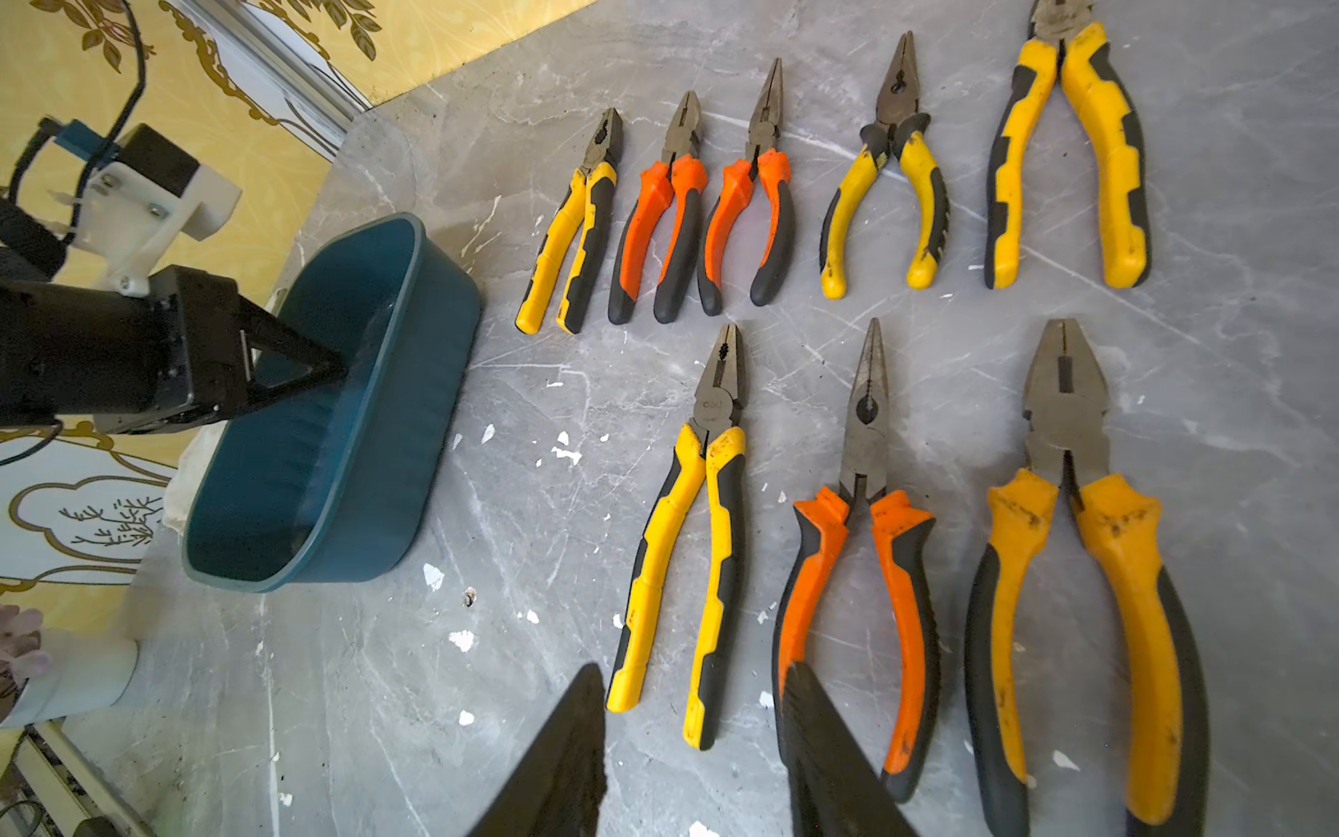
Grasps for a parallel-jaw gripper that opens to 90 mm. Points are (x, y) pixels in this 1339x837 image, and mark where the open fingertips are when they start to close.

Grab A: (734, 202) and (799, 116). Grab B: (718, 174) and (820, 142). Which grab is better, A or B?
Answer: B

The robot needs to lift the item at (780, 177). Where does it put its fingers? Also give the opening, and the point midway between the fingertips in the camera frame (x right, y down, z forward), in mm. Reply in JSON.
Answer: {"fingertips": [[712, 190], [818, 173]], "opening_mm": 67, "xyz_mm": [47, -134, 283]}

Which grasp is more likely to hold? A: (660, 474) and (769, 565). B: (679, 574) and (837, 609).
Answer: A

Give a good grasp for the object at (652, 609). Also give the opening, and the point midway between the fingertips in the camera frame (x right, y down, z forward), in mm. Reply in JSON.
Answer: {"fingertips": [[644, 502], [773, 520]], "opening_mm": 68, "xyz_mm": [10, 40, 228]}

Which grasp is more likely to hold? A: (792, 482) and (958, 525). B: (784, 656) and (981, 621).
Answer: A

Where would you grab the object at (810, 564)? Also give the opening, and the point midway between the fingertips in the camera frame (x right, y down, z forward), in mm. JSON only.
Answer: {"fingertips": [[778, 505], [964, 546]], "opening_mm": 72, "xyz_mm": [74, 40, 194]}

